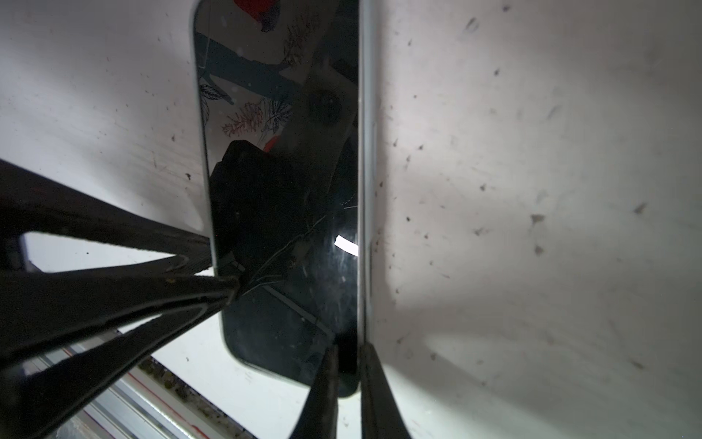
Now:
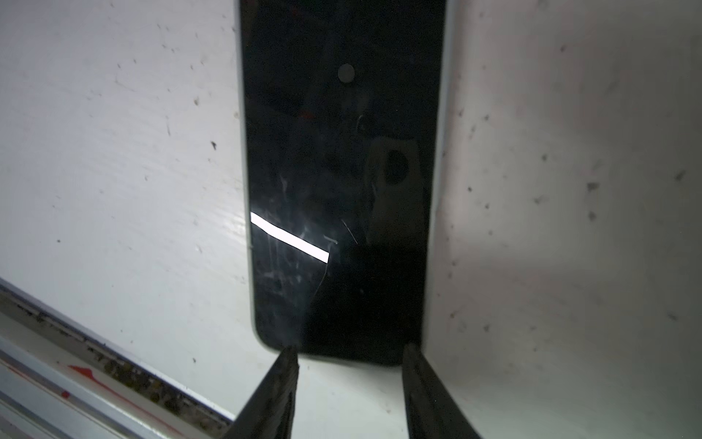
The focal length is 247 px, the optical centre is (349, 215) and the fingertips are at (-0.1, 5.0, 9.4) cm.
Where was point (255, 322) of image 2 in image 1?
[224, 333]
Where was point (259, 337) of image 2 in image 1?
[228, 347]
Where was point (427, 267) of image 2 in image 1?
[365, 295]
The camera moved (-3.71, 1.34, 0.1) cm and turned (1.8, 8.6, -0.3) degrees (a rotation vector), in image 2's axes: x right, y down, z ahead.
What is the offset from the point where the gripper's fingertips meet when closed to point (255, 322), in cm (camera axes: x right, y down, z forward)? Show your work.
In image 1: (224, 333)
Lens distortion: small
With the camera's turn undone = (224, 333) rotated by (-1.8, -8.6, 0.3) degrees = (170, 354)
Disparity in x = 170 - 255 = -85 px
Pixels from centre = 170 - 349 = -179 px
Depth = (focal length · move right - pixels from centre · move ahead) / disparity = (247 · (-3.71) - (-179) · 0.1) / (-85) = (-916.37 - (-17.9)) / (-85) = -898.47 / (-85) = 10.6 cm
Right of the camera ≈ -4.1 cm
Down from the camera ≈ 4.3 cm
From the fingertips = (right, down, depth) - fingertips = (-4.1, 4.3, 10.6) - (-0.1, 5.0, 9.4) = (-4.0, -0.7, 1.2) cm
Would the fingertips close on that exact spot? maybe
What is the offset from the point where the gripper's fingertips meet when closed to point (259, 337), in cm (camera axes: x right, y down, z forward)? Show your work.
In image 1: (228, 347)
Lens distortion: small
With the camera's turn undone = (228, 347) rotated by (-1.8, -8.6, 0.3) degrees = (174, 369)
Disparity in x = 174 - 259 = -85 px
Pixels from centre = 174 - 349 = -175 px
Depth = (focal length · move right - pixels from centre · move ahead) / disparity = (247 · (-3.71) - (-175) · 0.1) / (-85) = (-916.37 - (-17.5)) / (-85) = -898.87 / (-85) = 10.6 cm
Right of the camera ≈ -3.9 cm
Down from the camera ≈ 4.9 cm
From the fingertips = (right, down, depth) - fingertips = (-3.9, 4.9, 10.6) - (-0.1, 5.0, 9.4) = (-3.8, -0.1, 1.2) cm
Would the fingertips close on that exact spot? maybe
